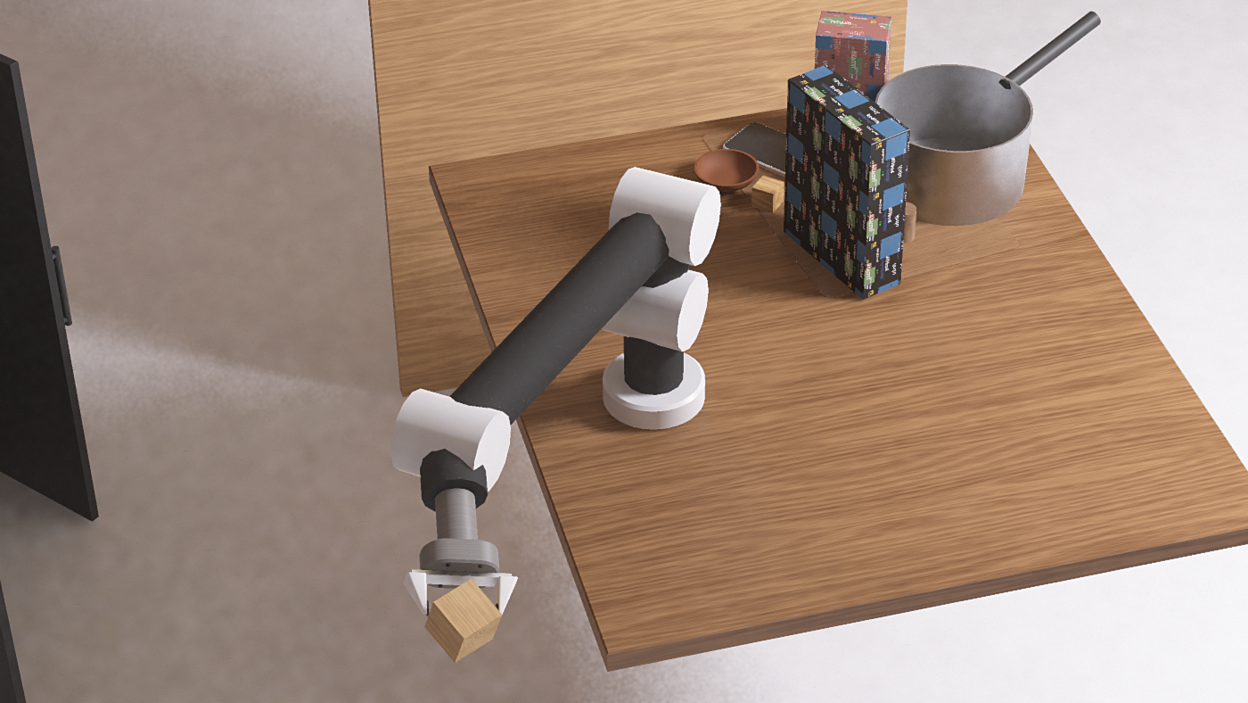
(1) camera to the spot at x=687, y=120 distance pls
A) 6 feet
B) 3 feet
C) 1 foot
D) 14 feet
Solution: D
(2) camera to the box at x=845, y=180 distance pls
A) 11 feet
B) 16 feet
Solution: A
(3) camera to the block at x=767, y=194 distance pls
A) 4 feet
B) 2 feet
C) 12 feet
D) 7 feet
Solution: C
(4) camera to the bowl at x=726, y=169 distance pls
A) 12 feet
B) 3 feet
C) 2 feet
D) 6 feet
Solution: A
